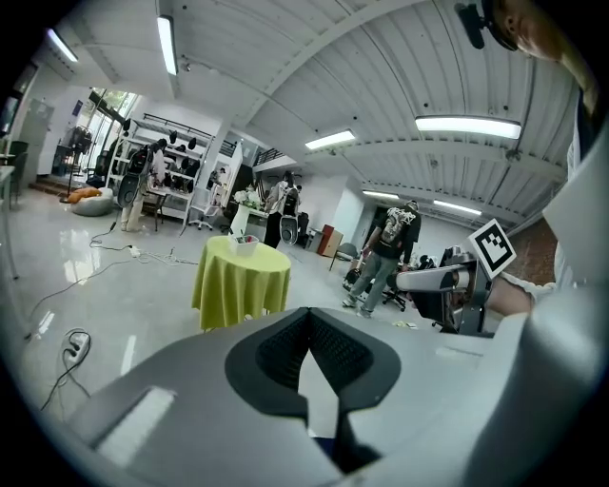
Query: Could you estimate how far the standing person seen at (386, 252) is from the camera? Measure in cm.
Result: About 160.0 cm
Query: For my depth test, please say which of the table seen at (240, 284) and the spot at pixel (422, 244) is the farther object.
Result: The spot at pixel (422, 244)
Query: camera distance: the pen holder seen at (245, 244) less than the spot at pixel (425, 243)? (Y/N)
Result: Y
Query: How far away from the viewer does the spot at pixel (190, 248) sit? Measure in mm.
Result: About 1783 mm
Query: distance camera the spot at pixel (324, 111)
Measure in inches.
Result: About 79.7 in
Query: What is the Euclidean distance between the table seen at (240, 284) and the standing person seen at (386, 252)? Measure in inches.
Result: About 63.7 in
